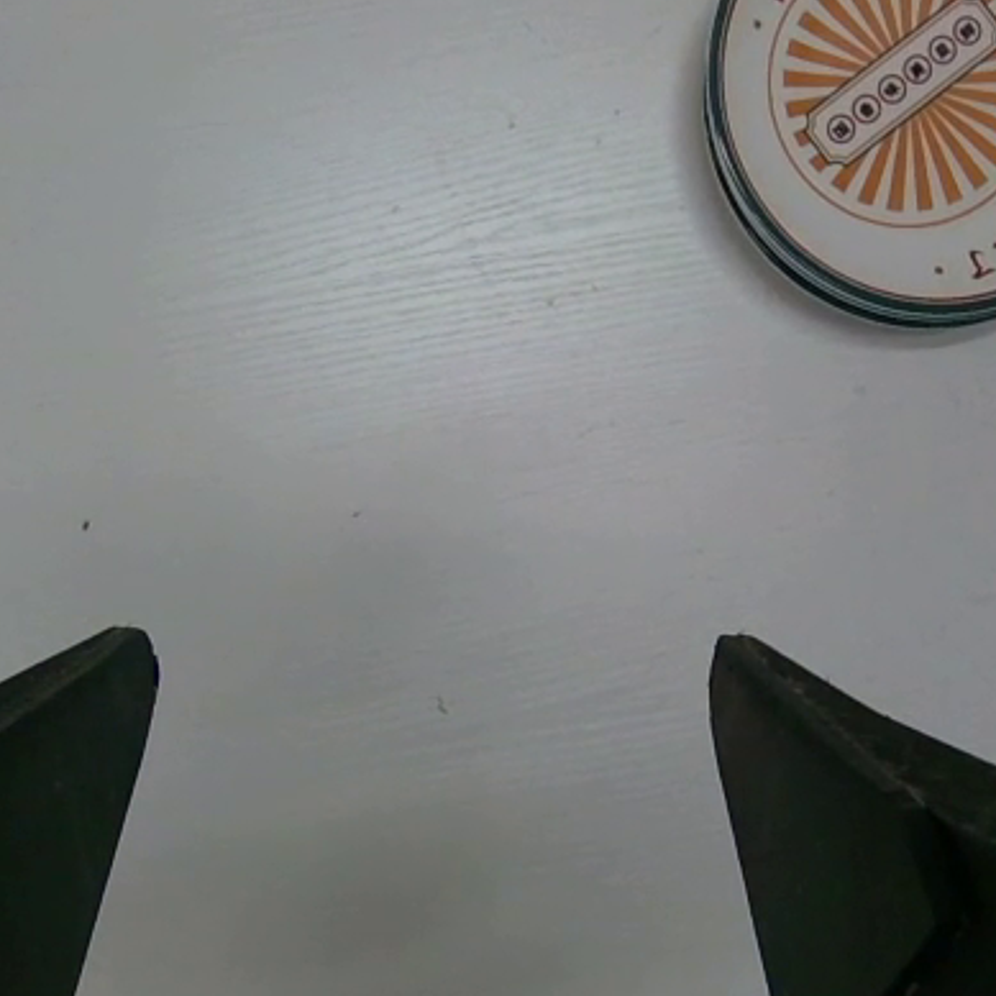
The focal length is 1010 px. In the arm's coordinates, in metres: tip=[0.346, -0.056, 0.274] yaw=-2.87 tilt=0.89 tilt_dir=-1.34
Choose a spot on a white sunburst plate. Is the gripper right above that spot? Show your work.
White sunburst plate: at (938, 90)
Going straight down, the gripper lands at: (422, 584)
Gap right in the picture ≈ 0.203 m
Gap up in the picture ≈ 0.196 m
Picture right, in the arm's axes = (cos(yaw), sin(yaw)) = (cos(-2.87), sin(-2.87)) = (-0.963, -0.268)
Picture up, in the arm's axes = (-sin(yaw), cos(yaw)) = (0.268, -0.963)
Move = gap right × picture right + gap up × picture up = 0.203 × (-0.963, -0.268) + 0.196 × (0.268, -0.963) = (-0.143, -0.243) m
Goal = tip + move = (0.346, -0.056) + (-0.143, -0.243) = (0.203, -0.299) m
Distance to move = √((-0.143)² + (-0.243)²) = 0.282 m
Lined up (within 0.02 m)? 0.282 ≥ 0.02, so no
